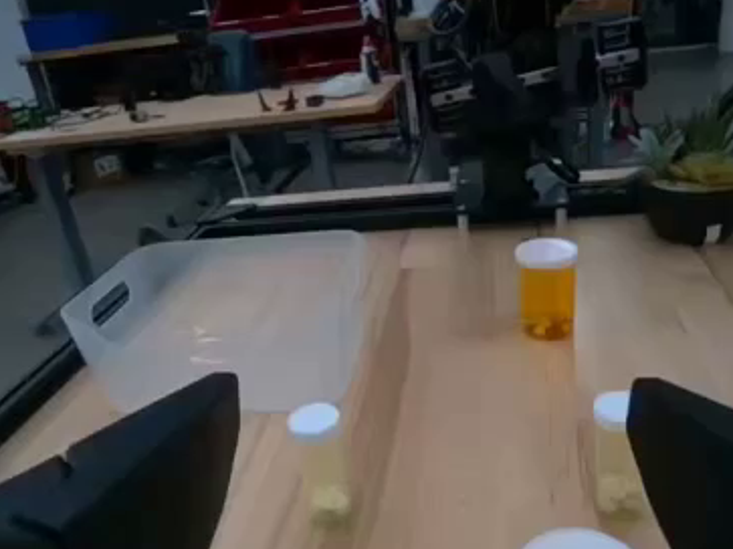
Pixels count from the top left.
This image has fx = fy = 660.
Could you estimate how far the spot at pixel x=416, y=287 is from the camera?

About 59.8 centimeters

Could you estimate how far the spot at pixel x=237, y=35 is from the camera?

About 314.2 centimeters

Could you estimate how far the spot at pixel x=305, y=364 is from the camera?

About 44.1 centimeters

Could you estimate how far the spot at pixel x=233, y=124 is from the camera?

About 222.8 centimeters

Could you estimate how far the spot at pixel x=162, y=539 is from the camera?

About 7.8 centimeters

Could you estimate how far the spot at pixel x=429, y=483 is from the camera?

About 36.1 centimeters

